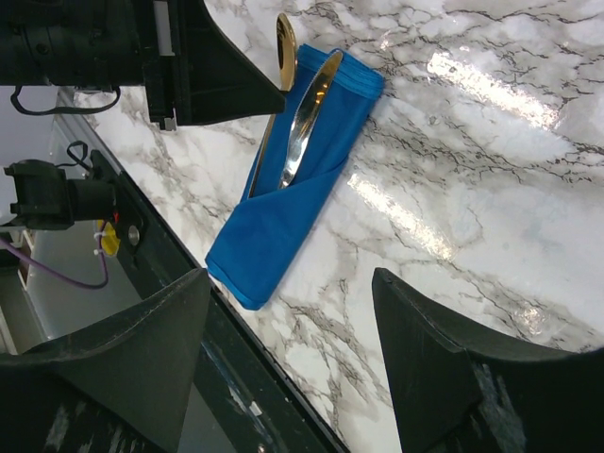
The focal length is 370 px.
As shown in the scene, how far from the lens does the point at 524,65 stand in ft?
0.736

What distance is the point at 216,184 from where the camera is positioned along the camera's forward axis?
0.422m

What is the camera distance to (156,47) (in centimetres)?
21.2

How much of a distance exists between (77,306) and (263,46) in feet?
2.118

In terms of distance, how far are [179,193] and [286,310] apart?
215 millimetres

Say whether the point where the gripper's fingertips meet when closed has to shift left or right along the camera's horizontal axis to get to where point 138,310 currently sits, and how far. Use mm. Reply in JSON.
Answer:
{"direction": "left", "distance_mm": 39}

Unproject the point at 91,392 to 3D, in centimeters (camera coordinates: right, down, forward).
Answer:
(-3.9, 3.0, 6.7)

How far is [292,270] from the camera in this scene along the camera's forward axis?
0.360 m

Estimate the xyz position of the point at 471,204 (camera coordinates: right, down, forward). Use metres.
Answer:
(0.113, -0.016, 0.251)

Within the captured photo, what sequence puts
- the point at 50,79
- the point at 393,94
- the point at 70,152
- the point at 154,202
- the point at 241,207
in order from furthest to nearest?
the point at 70,152 > the point at 154,202 > the point at 241,207 > the point at 393,94 > the point at 50,79

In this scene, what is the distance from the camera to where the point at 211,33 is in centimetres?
23.4

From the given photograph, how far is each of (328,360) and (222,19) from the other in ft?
1.204

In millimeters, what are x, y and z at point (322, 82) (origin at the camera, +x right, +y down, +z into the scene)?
(14, -119, 303)

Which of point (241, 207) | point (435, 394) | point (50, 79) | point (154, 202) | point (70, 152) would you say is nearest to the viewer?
point (435, 394)

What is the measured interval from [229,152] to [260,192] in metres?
0.076

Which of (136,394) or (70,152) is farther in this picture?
(70,152)

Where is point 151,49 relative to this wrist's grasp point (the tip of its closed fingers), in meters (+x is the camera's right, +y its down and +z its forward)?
(-0.082, -0.123, 0.063)

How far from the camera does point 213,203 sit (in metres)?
0.429

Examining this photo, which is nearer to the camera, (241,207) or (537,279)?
(537,279)

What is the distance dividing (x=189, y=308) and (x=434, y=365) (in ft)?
0.258

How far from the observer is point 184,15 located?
213 mm

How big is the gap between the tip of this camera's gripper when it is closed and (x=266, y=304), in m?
0.248

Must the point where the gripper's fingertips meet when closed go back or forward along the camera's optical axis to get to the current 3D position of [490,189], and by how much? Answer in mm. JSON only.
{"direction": "forward", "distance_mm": 94}

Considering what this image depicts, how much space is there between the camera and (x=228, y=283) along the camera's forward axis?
37.9 cm

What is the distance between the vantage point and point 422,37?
0.860 feet

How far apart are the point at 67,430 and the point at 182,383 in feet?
0.177
